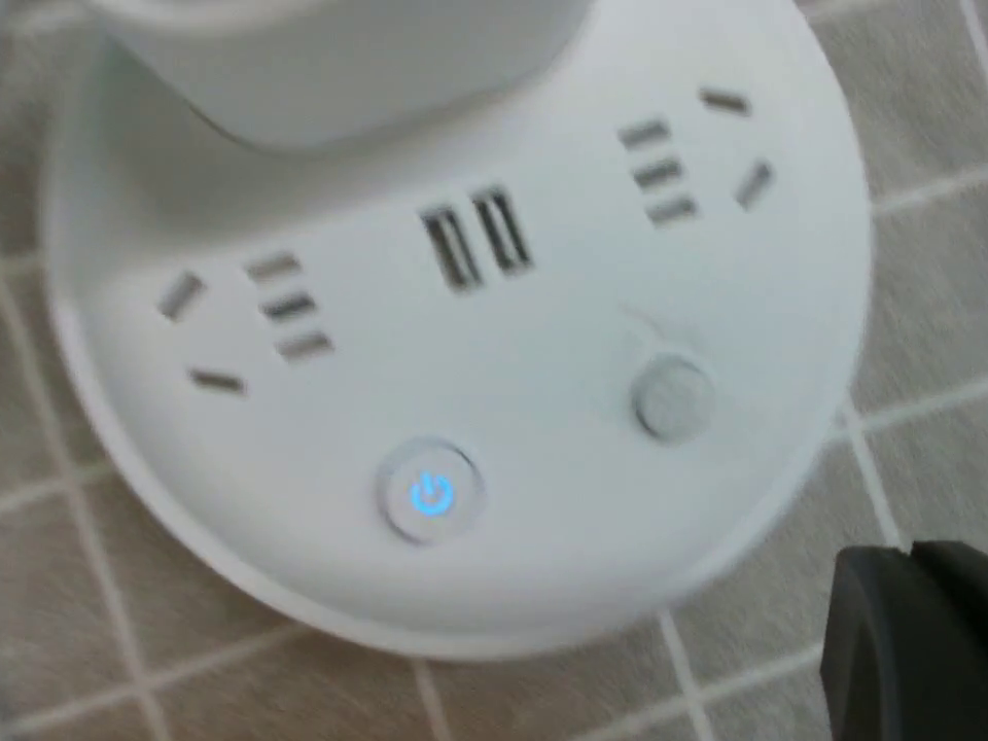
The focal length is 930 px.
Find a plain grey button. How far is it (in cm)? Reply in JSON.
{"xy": [671, 398], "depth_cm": 15.8}
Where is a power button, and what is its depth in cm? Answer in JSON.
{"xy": [430, 494], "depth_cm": 15.4}
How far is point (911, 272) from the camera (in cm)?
18.9
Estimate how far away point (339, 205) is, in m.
0.152
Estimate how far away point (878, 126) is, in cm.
18.7
